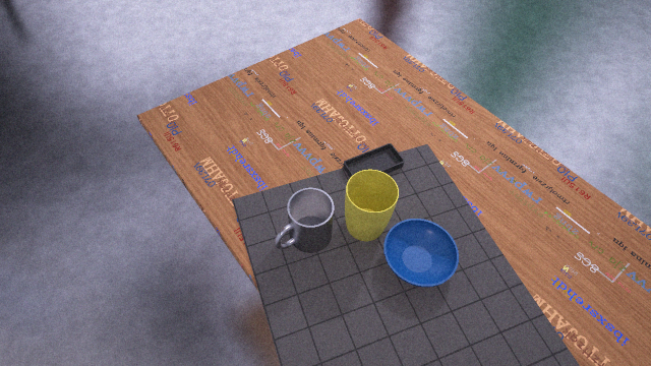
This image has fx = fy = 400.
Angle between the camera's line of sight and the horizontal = 54°
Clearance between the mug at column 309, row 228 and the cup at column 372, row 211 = 0.021 m
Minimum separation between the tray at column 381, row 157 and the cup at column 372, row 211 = 0.050 m
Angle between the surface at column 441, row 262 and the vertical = 58°
